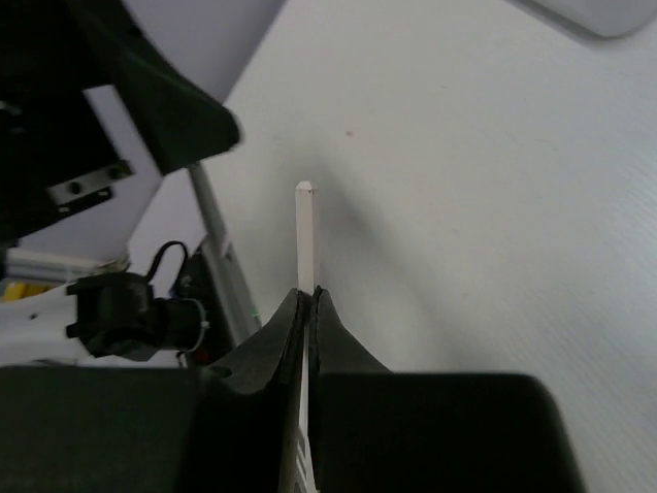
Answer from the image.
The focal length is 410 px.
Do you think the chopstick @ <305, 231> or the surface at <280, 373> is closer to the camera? the surface at <280, 373>
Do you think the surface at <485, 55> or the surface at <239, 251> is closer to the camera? the surface at <485, 55>
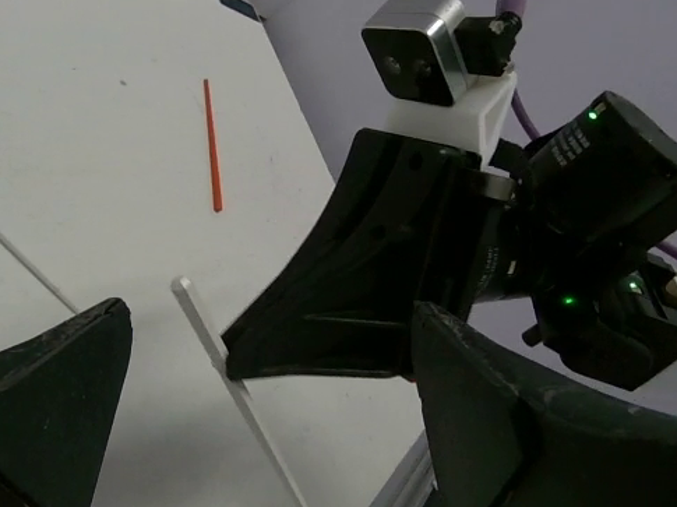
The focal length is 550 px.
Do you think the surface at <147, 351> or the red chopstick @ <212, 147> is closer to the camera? the surface at <147, 351>
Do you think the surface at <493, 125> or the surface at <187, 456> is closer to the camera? the surface at <493, 125>
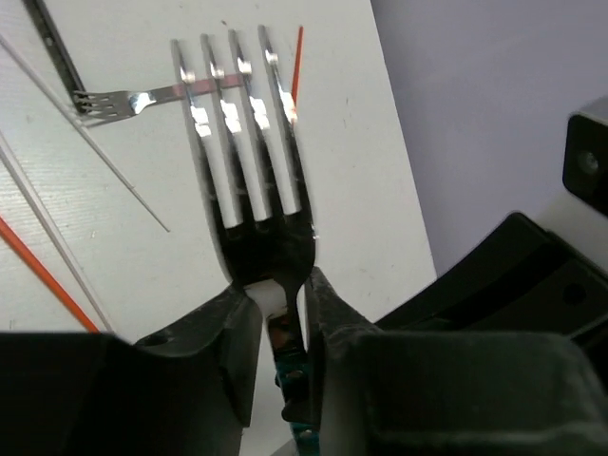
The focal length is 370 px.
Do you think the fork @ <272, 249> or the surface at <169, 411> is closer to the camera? the surface at <169, 411>
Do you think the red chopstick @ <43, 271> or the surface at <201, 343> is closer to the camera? the surface at <201, 343>
